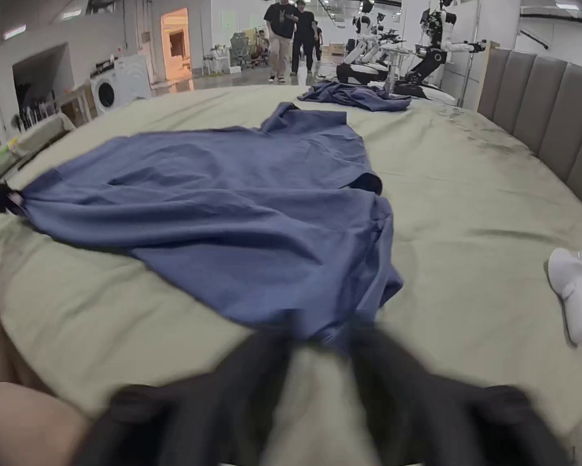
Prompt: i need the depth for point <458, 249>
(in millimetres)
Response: Roughly 214 mm.

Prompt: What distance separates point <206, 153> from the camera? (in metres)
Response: Roughly 0.372 m.

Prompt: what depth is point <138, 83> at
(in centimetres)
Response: Roughly 218.4 cm.

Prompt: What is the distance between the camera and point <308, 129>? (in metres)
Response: Roughly 0.459 m.

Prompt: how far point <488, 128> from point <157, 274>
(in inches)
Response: Roughly 38.7 in.

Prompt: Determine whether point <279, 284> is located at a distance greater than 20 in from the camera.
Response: No.

